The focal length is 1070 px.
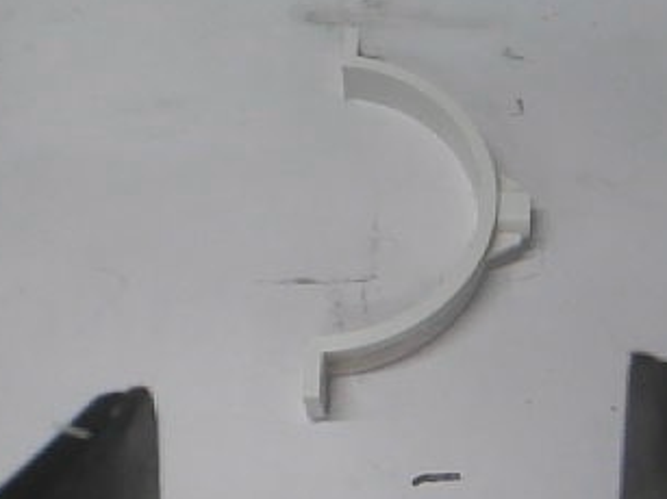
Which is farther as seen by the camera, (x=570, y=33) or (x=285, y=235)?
(x=570, y=33)

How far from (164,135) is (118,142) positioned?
1.8 cm

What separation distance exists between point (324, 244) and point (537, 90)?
0.106 meters

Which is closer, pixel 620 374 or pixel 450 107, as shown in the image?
pixel 620 374

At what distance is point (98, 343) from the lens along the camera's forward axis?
37.5 cm

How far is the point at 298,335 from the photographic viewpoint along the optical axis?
372mm

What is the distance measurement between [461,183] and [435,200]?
0.041 ft

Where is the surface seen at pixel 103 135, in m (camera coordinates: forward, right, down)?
(0.417, -0.089, -0.044)

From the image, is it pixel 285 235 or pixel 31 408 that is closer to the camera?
pixel 31 408

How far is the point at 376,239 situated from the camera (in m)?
0.387

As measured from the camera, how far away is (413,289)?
1.236ft

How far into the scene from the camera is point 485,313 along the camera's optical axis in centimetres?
37.1

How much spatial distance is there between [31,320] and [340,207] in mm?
115

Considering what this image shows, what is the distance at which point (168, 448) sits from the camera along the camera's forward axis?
35.6cm

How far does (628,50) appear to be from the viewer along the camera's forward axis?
0.418 metres

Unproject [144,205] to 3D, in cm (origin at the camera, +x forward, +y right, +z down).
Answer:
(40.1, -7.0, -1.7)

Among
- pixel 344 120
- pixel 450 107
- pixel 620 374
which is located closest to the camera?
pixel 620 374

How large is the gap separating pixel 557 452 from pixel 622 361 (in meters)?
0.039

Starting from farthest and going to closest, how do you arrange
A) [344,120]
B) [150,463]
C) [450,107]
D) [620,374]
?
1. [344,120]
2. [450,107]
3. [620,374]
4. [150,463]

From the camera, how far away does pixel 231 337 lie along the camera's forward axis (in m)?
0.373

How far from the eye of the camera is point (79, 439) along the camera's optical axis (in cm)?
10.2

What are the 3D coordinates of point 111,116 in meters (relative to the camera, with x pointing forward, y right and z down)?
(0.422, -0.087, -0.053)

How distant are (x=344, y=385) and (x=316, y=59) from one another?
0.457 feet
